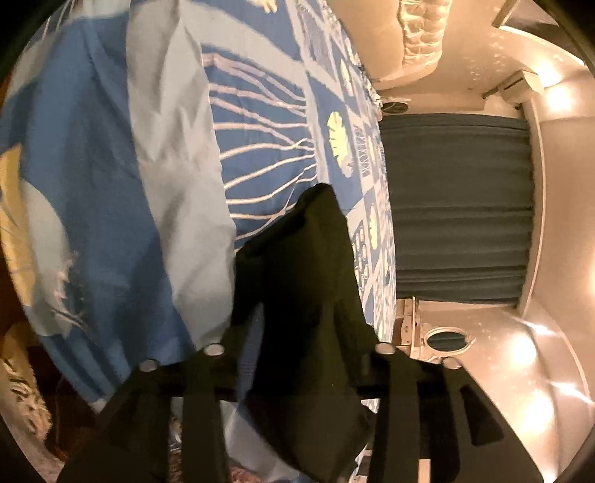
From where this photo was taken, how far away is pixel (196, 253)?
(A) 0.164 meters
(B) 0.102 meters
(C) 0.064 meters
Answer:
(B) 0.102 meters
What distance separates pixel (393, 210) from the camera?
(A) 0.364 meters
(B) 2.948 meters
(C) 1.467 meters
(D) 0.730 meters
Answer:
(B) 2.948 meters
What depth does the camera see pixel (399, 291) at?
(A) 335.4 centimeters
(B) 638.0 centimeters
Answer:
(A) 335.4 centimeters
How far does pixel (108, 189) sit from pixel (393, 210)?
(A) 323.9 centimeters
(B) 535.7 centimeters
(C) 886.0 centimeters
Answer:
(A) 323.9 centimeters
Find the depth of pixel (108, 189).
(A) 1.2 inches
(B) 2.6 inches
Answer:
(B) 2.6 inches
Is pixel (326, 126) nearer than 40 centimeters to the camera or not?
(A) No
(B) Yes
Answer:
(B) Yes
